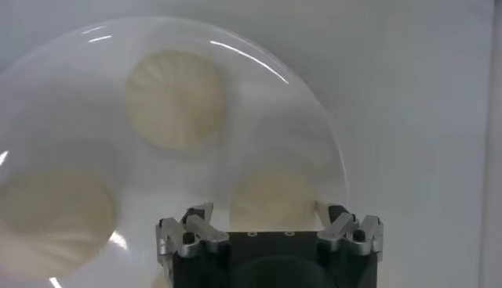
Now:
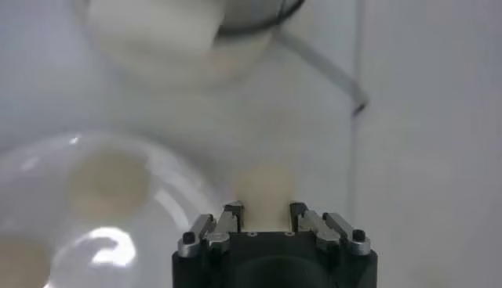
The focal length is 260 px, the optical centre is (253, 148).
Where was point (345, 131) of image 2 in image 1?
[467, 48]
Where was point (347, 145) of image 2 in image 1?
[470, 69]
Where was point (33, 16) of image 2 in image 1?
out of view
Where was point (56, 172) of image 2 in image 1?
[101, 103]
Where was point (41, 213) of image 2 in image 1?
[90, 156]
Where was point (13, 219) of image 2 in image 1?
[58, 163]
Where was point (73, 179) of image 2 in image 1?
[123, 112]
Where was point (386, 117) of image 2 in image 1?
out of view
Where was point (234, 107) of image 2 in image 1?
[321, 15]
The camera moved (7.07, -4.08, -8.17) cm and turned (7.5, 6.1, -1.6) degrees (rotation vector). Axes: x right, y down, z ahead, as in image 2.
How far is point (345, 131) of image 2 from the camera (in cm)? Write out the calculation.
Match in image 1: (467, 48)
Lens distortion: small
Corrected for the turn = (467, 48) rotated by (-7.5, -6.1, 1.6) degrees = (419, 96)
Disparity in x = 419 - 345 = 74 px
Pixels from centre = 419 - 253 = 166 px
Depth = (focal length × move right - pixels from centre × move ahead) / disparity = (260 × 7.07 - 166 × (-8.17)) / 74 = (1838.2 - (-1356.22)) / 74 = 3194.42 / 74 = 43.2 cm
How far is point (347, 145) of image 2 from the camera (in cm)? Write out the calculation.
Match in image 1: (470, 69)
Lens distortion: small
Corrected for the turn = (470, 69) rotated by (-7.5, -6.1, 1.6) degrees = (423, 115)
Disparity in x = 423 - 347 = 76 px
Pixels from centre = 423 - 253 = 170 px
Depth = (focal length × move right - pixels from centre × move ahead) / disparity = (260 × 7.07 - 170 × (-8.17)) / 76 = (1838.2 - (-1388.9)) / 76 = 3227.1 / 76 = 42.5 cm
